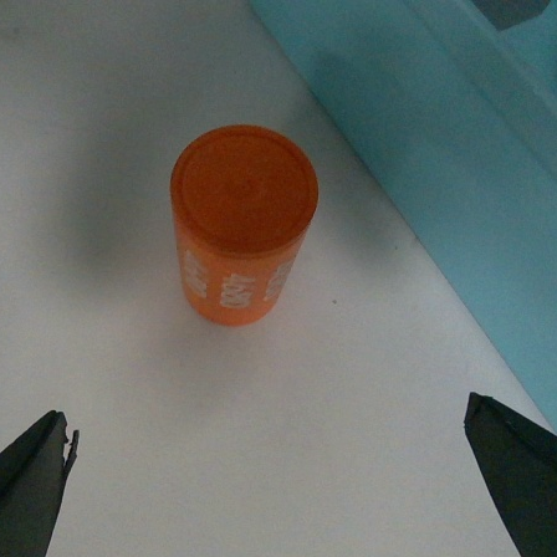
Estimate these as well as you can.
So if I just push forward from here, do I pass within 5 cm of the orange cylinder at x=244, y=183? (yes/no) Yes.
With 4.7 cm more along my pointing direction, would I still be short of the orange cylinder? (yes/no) Yes.
